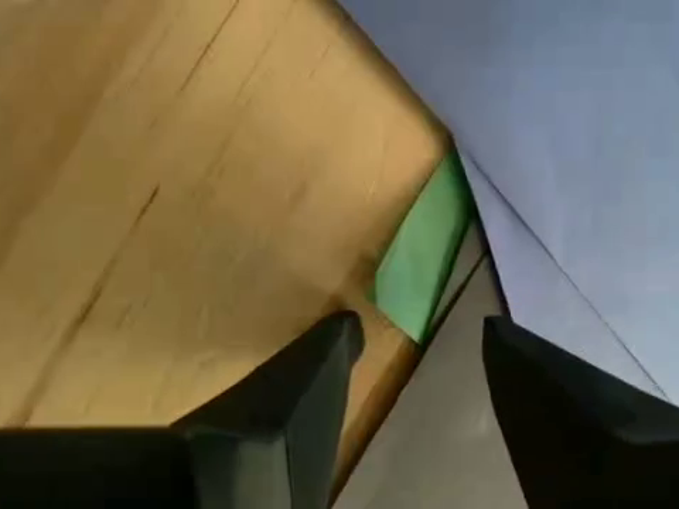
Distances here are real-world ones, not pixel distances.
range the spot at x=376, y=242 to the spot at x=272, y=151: 3.0 cm
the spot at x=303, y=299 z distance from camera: 9.8 cm
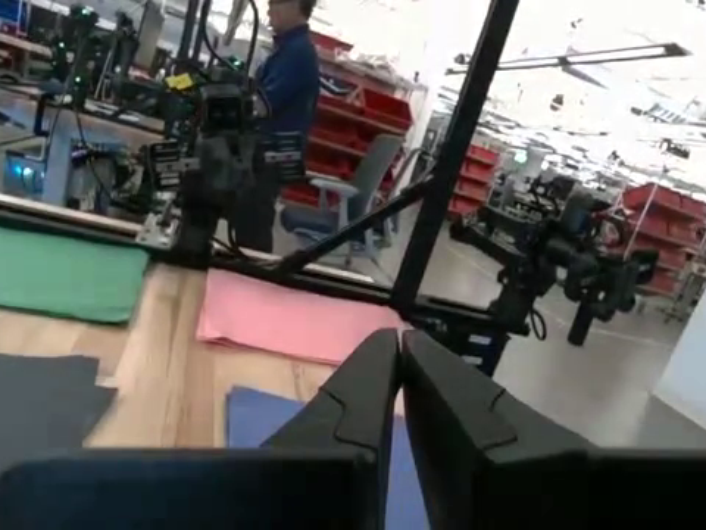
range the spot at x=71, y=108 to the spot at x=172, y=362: 214.2 cm
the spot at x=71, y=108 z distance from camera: 213.1 cm
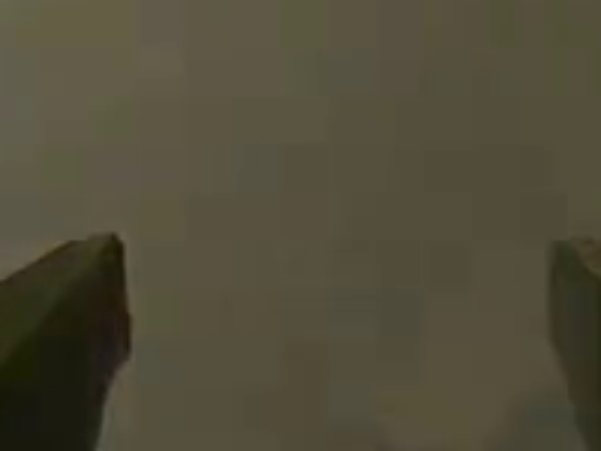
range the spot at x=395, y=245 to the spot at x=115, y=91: 7.7 cm
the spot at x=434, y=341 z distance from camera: 23.5 cm
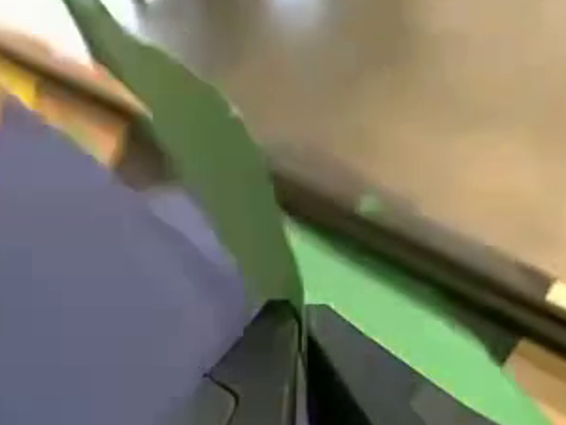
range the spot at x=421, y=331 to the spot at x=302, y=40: 148.0 cm
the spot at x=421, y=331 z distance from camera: 36.5 cm
